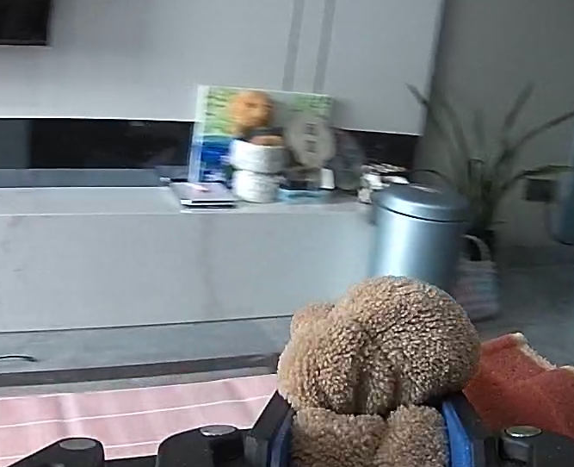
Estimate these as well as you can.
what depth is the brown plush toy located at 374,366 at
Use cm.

Roughly 13.2 cm

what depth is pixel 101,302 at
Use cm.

Roughly 152.4 cm

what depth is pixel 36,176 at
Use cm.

Roughly 161.4 cm

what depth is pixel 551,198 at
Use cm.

Roughly 230.3 cm

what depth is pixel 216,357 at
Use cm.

Roughly 149.3 cm

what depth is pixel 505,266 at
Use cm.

Roughly 230.7 cm

